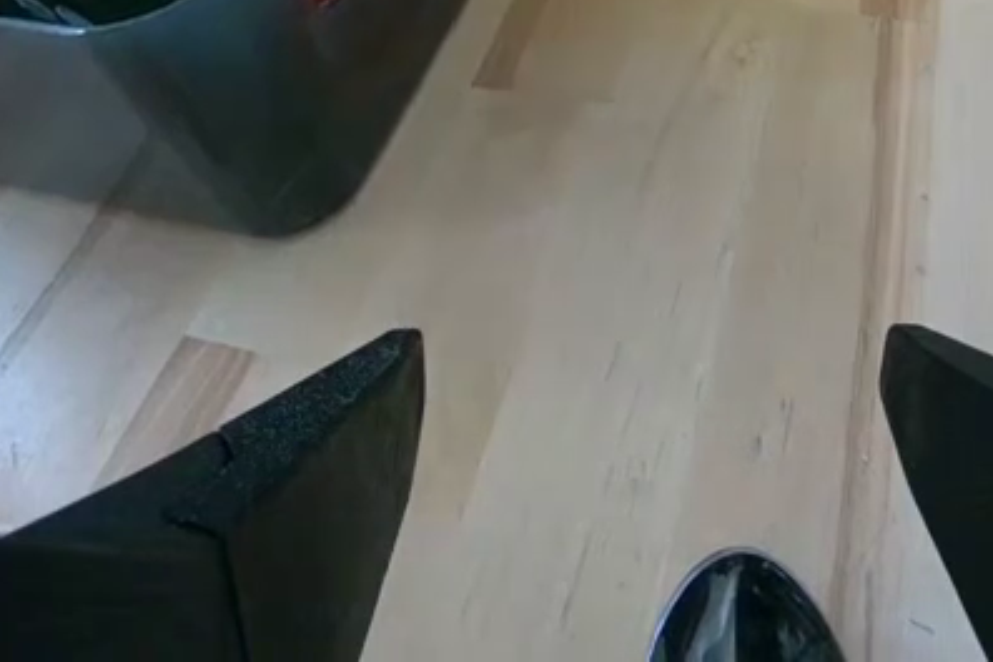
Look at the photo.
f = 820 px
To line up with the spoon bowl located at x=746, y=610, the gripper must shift right.
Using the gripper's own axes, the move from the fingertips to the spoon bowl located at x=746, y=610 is 1.7 cm right, 5.0 cm down and 0.6 cm forward.
